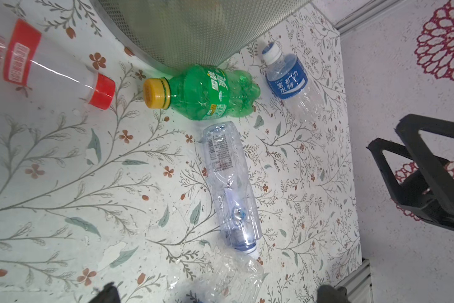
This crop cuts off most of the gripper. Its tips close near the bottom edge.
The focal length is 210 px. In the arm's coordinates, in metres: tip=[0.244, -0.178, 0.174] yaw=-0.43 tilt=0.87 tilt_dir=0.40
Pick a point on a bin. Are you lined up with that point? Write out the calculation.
Bin: at (201, 24)
Where the gripper would land if lowered straight down: (125, 245)
Gap right in the image: about 0.030 m
Gap up in the image: about 0.193 m
Image right, in the arm's axes = (cos(yaw), sin(yaw)) = (cos(-0.43), sin(-0.43)) = (0.909, -0.417)
Image up, in the arm's axes = (-sin(yaw), cos(yaw)) = (0.417, 0.909)
Move = gap right * image right + gap up * image up = 0.030 * (0.909, -0.417) + 0.193 * (0.417, 0.909) = (0.108, 0.163) m
New position = tip + move = (0.244, -0.178) + (0.108, 0.163) = (0.352, -0.015) m
Distance to move = sqrt(0.108^2 + 0.163^2) = 0.196 m
Lined up (within 0.02 m)? 0.196 >= 0.02, so no
